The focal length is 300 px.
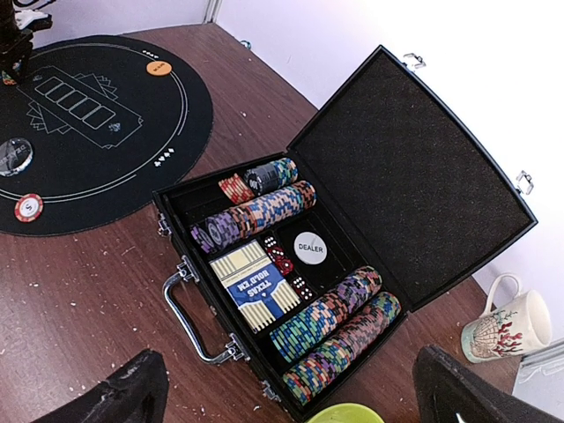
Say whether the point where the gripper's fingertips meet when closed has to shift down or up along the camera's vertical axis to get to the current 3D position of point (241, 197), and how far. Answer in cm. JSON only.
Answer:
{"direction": "up", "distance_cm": 6.8}

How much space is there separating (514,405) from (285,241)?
13.38 inches

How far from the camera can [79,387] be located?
204mm

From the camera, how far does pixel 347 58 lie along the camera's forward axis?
52.8 centimetres

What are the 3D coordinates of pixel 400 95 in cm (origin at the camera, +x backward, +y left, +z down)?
(-34.2, -14.5, -14.3)

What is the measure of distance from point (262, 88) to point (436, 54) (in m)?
0.342

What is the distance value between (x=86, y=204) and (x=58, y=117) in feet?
0.570

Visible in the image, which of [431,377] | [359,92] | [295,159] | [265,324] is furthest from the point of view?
[295,159]

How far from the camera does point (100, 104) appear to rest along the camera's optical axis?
394 mm

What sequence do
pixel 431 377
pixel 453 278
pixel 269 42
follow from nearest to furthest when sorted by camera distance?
pixel 431 377
pixel 453 278
pixel 269 42

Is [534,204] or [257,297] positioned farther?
[534,204]

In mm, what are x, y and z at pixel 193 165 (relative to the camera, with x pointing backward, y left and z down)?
(-402, 129, -60)

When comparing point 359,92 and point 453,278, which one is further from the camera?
point 359,92

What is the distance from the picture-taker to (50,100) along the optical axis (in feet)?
1.175

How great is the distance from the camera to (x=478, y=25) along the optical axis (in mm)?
341

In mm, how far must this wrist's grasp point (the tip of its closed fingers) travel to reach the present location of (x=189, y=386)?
223

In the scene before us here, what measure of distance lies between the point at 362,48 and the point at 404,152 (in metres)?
0.271

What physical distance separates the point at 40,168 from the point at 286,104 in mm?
452

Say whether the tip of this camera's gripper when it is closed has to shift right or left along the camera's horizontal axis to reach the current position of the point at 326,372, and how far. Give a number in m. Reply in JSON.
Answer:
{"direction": "right", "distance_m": 0.039}

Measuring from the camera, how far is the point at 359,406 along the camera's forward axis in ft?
0.816

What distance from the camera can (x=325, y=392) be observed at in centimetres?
26.9

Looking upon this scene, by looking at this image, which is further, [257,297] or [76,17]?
[76,17]

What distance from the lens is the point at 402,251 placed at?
1.225ft

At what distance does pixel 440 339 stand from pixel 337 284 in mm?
219

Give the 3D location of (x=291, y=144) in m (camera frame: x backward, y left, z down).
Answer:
(-0.433, -0.008, -0.093)

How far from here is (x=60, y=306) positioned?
0.237 metres

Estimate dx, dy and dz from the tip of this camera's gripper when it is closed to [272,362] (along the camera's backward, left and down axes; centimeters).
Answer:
(-18.6, 1.5, 10.2)
